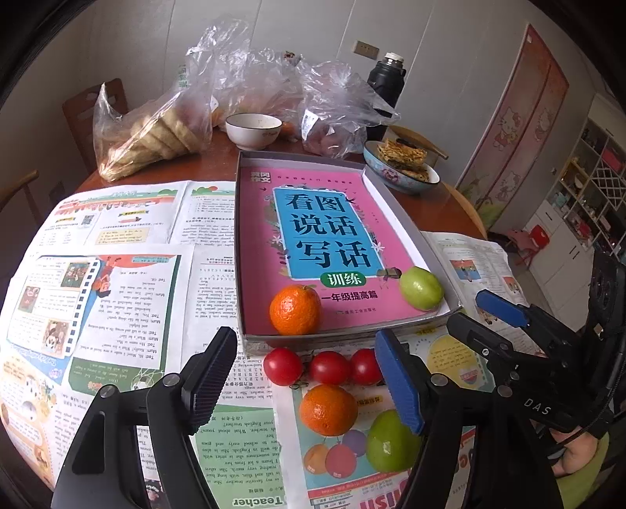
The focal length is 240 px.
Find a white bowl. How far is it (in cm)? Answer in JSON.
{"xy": [253, 130], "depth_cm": 37.7}
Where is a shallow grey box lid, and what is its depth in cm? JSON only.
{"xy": [411, 231], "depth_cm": 30.7}
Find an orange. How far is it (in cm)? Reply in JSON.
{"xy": [295, 310], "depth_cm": 17.0}
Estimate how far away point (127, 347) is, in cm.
15.8
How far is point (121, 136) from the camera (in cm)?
26.5
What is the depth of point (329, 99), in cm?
39.6
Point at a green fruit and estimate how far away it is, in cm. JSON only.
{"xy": [421, 289], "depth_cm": 22.4}
